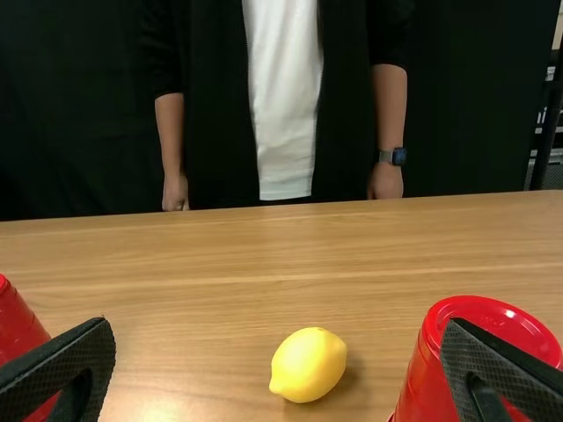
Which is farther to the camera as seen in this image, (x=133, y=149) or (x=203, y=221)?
(x=133, y=149)

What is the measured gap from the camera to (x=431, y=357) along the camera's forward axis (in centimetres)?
17.0

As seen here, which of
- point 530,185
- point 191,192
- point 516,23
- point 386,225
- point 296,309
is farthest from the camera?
point 530,185

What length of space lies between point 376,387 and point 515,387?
0.800ft

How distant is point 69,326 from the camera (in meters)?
0.383

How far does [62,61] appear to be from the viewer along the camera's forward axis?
0.711 meters

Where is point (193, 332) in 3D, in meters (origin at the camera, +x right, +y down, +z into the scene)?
(-0.086, 0.127, 0.358)

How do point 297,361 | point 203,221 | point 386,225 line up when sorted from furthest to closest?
point 203,221, point 386,225, point 297,361

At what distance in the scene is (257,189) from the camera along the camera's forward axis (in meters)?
0.674

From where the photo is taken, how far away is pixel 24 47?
70.0 centimetres

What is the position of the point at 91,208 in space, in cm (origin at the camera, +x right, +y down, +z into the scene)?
(-44.6, -0.9, 82.4)

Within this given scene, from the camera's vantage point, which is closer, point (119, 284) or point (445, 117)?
point (119, 284)

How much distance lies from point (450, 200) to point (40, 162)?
0.873m

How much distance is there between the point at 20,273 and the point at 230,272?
31.8cm

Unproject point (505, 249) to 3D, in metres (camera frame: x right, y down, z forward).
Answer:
(0.303, 0.049, 0.446)

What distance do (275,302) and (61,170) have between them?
2.191 ft

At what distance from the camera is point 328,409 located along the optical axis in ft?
0.874

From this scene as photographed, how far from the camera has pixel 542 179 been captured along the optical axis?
1.216 meters

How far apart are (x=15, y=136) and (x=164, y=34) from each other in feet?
1.410

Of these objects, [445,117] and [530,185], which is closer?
[445,117]

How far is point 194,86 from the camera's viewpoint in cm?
58.9

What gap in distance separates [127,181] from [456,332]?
2.731 ft

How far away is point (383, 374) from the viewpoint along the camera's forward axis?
0.955 ft
